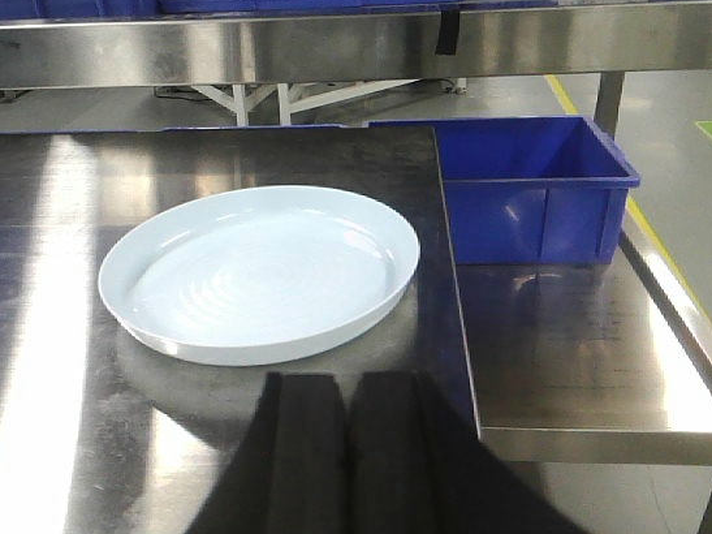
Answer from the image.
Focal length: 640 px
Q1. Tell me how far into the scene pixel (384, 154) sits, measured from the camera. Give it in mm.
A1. Its depth is about 551 mm.

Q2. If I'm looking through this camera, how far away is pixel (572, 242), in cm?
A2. Looks like 96.9 cm.

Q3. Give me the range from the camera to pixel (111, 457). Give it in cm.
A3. Somewhere near 27.3 cm.

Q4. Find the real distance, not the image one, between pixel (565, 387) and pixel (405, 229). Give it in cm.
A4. Roughly 52.6 cm in a straight line.

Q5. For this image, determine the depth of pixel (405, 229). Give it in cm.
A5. It's about 39.5 cm away.

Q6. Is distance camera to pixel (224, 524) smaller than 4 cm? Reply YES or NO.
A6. NO.

